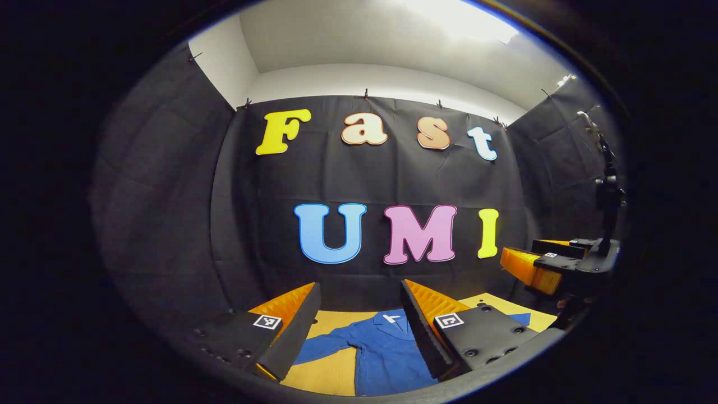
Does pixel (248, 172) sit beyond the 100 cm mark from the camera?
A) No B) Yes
A
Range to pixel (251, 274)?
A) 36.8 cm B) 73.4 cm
B
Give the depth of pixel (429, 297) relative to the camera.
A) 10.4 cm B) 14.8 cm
A
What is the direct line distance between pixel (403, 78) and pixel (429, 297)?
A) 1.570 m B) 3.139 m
A
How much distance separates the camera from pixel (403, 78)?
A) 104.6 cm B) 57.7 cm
A
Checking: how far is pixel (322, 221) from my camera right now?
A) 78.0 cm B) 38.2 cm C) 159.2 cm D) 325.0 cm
A
